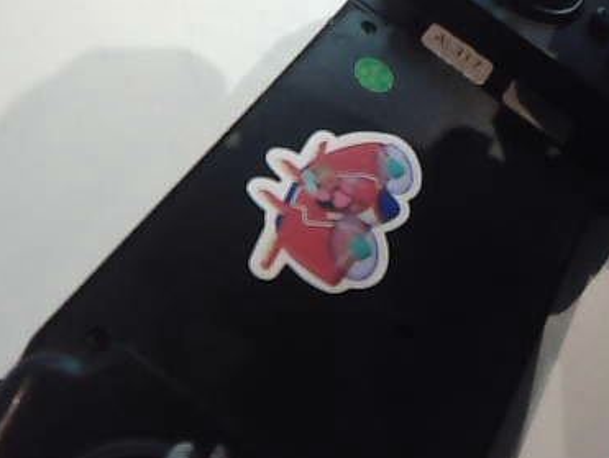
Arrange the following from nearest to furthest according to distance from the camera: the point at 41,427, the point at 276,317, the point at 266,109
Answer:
the point at 41,427 → the point at 276,317 → the point at 266,109

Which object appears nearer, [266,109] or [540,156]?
[266,109]

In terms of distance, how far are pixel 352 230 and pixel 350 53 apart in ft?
0.161

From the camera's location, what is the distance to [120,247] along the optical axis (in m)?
0.142

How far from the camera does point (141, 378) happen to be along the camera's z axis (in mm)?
127

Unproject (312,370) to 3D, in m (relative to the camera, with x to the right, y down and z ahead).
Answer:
(0.001, 0.026, 0.142)

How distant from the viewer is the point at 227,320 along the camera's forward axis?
5.50 inches

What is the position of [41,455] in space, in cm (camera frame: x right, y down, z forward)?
(-3.9, 3.4, 11.2)

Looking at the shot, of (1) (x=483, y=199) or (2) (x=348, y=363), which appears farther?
(1) (x=483, y=199)

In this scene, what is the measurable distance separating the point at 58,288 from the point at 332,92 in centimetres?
7.6

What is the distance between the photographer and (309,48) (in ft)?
0.589

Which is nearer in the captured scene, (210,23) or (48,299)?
(48,299)

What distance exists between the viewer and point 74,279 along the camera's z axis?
0.162 meters

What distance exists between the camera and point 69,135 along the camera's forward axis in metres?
0.175

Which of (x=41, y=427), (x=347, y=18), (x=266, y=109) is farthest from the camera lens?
(x=347, y=18)

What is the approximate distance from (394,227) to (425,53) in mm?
54

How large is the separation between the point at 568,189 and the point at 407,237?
0.050 metres

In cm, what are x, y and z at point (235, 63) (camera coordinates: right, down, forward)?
(-1.9, -4.6, 20.4)

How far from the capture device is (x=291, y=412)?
5.36 inches

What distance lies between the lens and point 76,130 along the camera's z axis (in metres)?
0.176

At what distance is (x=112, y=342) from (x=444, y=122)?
9.7 cm

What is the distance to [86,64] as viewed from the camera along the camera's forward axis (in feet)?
0.604
